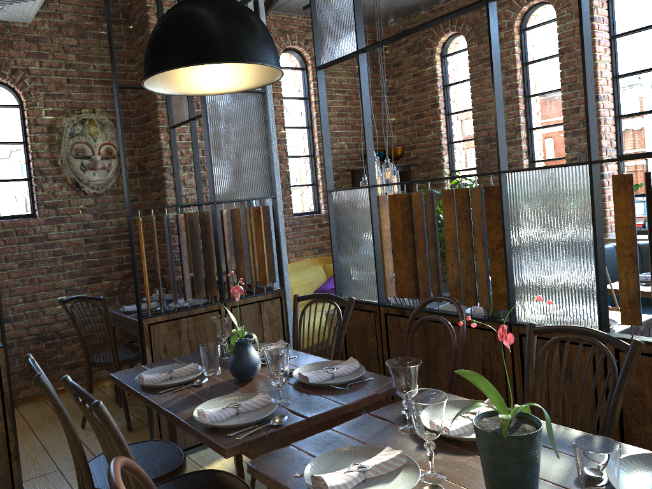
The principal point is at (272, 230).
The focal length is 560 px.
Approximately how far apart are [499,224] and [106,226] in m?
3.41

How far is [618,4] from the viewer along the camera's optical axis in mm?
4763

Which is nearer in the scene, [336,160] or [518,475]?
[518,475]

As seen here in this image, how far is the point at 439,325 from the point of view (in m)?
2.52

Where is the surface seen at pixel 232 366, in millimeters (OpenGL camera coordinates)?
(-148, -510, -2098)

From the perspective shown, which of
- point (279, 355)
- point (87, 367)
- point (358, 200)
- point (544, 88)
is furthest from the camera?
point (544, 88)

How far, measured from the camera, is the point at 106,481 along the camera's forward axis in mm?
2013

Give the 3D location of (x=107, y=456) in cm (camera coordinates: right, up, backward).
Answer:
(-52, -72, -178)

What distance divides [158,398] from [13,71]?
337 centimetres

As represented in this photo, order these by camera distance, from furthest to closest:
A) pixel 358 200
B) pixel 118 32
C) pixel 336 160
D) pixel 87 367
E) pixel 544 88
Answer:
pixel 336 160 > pixel 544 88 > pixel 118 32 > pixel 87 367 > pixel 358 200

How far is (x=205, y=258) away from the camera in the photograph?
330 centimetres

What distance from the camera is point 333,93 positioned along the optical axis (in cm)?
614

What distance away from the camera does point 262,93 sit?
11.5 feet

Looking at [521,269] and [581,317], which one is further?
[521,269]

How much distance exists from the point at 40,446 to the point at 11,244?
5.19 feet

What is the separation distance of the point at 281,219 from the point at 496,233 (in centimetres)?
185

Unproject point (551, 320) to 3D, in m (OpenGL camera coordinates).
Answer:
(1.04, -0.34, -2.10)

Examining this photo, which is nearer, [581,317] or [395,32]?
[581,317]

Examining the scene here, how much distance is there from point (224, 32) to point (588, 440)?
1534mm

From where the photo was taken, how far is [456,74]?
236 inches

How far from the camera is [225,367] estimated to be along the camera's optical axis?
7.67 feet

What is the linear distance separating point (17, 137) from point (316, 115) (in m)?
2.97

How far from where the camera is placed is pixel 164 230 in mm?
4725
